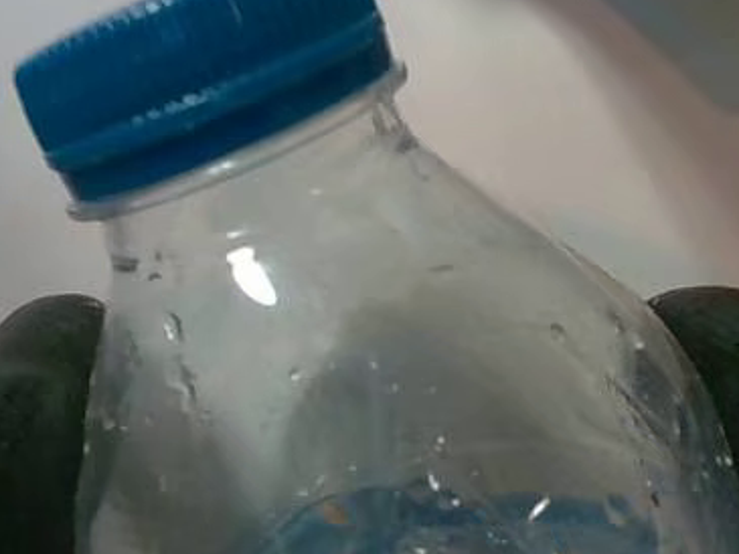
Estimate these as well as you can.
- How far away from the viewer does the blue cap at <205, 43> sit in cm?
= 6.0
- How far is pixel <55, 492> to the blue cap at <205, 43> in cm?
= 4.2
- Estimate the distance between the camera and pixel <138, 116>. (Unit: cm)
= 6.1
- Would you say pixel <663, 316> lies more than 5.2 cm from where the camera is?
= Yes
- Let me check the distance from pixel <725, 522> to pixel <663, 316>. (Unit: cm)
= 2.2
